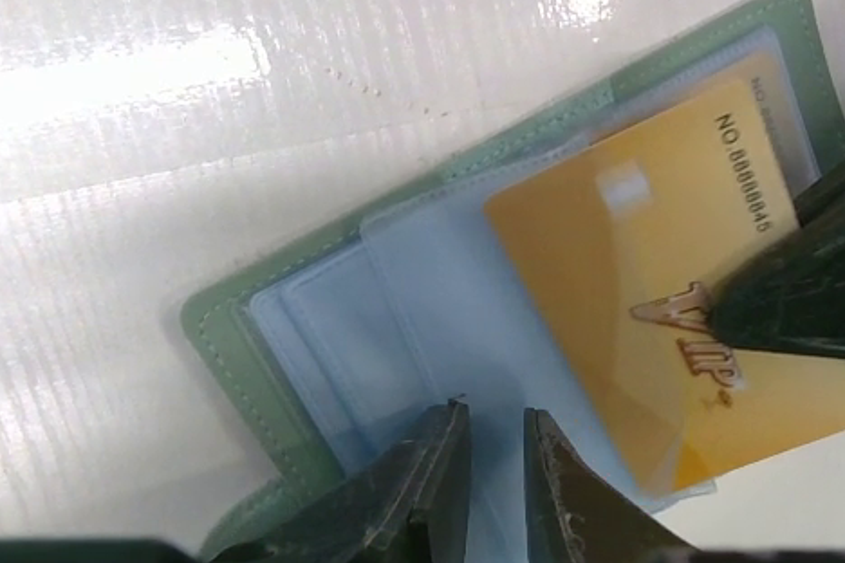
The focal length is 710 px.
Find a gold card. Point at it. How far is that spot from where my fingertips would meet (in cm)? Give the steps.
Where the fingertips would meet: pixel (491, 415), depth ≈ 15.0 cm
Gold card: pixel (623, 237), depth ≈ 14.2 cm
Ahead = object depth − fingertip depth = 14.2 − 15.0 = -0.8 cm
Right of the fingertips ≈ 2.7 cm
Down from the fingertips ≈ -3.7 cm
Straight-line distance = √(ahead² + right² + down²) = √((-0.8)² + 2.7² + (-3.7)²) = 4.6 cm
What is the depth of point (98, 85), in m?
0.121
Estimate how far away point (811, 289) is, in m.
0.132
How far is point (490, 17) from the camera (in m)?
0.144
